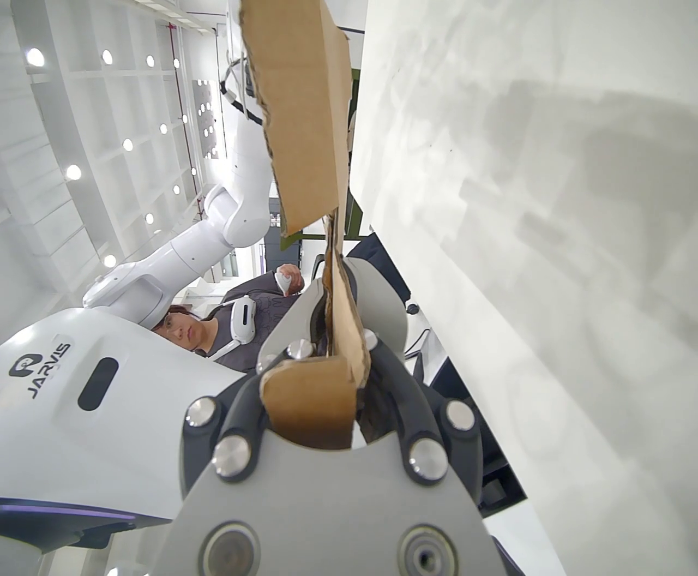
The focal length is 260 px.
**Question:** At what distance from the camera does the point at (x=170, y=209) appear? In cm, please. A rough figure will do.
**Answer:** 604 centimetres.

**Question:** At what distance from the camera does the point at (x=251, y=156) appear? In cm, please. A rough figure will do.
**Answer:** 37 centimetres.

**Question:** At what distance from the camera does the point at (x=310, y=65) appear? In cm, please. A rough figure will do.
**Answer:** 7 centimetres.

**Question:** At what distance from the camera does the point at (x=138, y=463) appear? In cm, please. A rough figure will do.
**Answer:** 28 centimetres.

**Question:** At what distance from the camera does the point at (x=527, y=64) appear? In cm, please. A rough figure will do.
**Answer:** 16 centimetres.

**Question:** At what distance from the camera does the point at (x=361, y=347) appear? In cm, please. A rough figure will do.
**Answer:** 8 centimetres.

